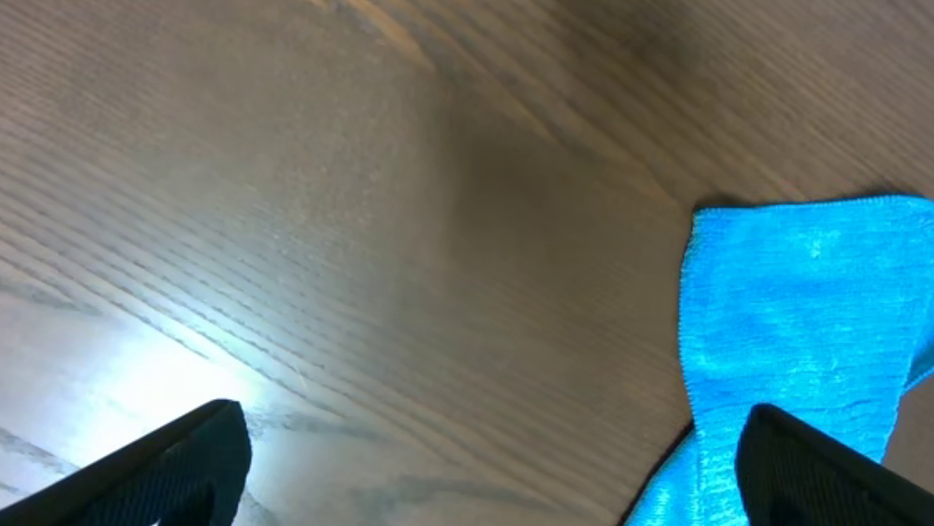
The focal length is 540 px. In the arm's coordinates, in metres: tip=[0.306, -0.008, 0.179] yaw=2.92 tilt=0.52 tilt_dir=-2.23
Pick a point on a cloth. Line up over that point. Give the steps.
Cloth: pixel (826, 318)
Where the gripper would land: (399, 307)
Gap right in the picture ≈ 0.264 m
Gap up in the picture ≈ -0.011 m
Picture right, in the arm's axes = (cos(yaw), sin(yaw)) = (cos(2.92), sin(2.92)) = (-0.976, 0.220)
Picture up, in the arm's axes = (-sin(yaw), cos(yaw)) = (-0.220, -0.976)
Move = gap right * picture right + gap up * picture up = 0.264 * (-0.976, 0.220) + (-0.011) * (-0.220, -0.976) = (-0.255, 0.069) m
Goal = tip + move = (0.306, -0.008) + (-0.255, 0.069) = (0.051, 0.061) m
Distance to move = sqrt((-0.255)^2 + 0.069^2) = 0.264 m
Lined up before moving (within 0.02 m)? 0.264 >= 0.02, so no
